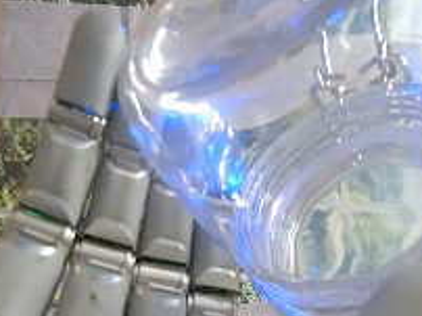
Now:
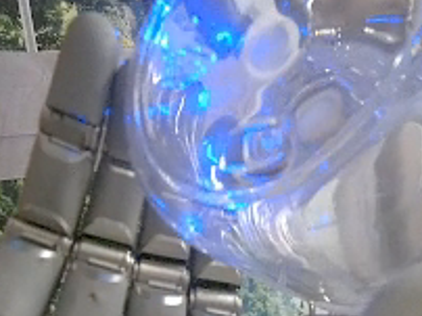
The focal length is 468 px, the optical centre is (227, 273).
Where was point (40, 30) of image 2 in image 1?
out of view
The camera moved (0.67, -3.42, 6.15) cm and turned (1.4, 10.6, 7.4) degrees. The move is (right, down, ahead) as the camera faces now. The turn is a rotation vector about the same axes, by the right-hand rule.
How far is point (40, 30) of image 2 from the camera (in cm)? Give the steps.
In image 1: out of view, so can't triangulate
Depth by eye ≈ 56.3 cm
